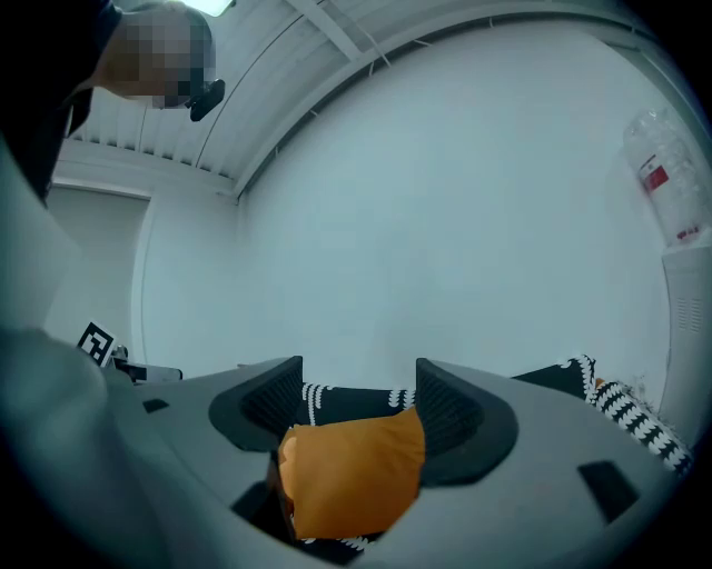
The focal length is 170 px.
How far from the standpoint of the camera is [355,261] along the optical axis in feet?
2.64

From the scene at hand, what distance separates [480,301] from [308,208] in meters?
1.06

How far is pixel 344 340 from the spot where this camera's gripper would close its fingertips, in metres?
0.74

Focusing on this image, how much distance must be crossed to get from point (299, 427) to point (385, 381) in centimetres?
39.2

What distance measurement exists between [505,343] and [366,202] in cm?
83.1

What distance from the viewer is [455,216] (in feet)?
1.84

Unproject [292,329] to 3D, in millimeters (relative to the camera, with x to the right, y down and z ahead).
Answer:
(-430, 315, 1047)

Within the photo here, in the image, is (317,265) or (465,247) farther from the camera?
(317,265)

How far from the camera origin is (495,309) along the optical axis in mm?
474

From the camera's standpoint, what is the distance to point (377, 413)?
59.9cm

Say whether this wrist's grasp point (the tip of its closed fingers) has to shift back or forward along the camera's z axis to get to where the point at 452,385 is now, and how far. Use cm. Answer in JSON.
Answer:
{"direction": "back", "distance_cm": 5.0}

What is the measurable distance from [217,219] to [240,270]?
2.131 ft

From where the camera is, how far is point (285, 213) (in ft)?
3.88

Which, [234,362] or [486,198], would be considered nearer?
[486,198]

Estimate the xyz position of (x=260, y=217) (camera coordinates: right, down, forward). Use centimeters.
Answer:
(-91.1, -61.0, 141.0)

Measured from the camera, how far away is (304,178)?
1.09 meters

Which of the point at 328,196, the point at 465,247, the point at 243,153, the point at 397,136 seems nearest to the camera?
the point at 465,247

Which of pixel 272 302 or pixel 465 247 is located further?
pixel 272 302

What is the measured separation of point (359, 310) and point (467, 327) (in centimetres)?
45.4

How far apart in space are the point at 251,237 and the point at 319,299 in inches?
44.95

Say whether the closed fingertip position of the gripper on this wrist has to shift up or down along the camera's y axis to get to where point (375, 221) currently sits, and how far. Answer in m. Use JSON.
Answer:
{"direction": "up", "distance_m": 0.332}

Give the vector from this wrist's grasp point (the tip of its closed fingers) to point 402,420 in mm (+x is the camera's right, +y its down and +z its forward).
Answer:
(154, 404, 346)

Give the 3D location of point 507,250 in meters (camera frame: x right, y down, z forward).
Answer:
(0.512, -0.106, 0.457)

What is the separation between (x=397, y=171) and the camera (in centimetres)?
70.2

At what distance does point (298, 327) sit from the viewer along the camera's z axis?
39.73 inches

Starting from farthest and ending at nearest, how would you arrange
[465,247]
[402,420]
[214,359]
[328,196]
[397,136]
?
[214,359] → [328,196] → [397,136] → [465,247] → [402,420]

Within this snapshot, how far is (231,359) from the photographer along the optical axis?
4.104ft
